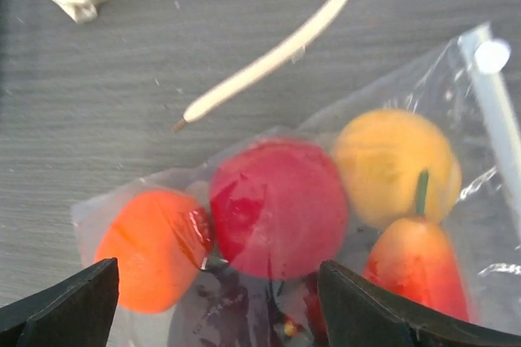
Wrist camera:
**What advance is still needed to bring the fingertips level with the bag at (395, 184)?**
3.8 centimeters

**Tell me how far the end effector's fingertips are from the yellow fruit at (383, 151).**
9.6 centimeters

**Right or left: which way to slide the gripper toward the bag?**
Right

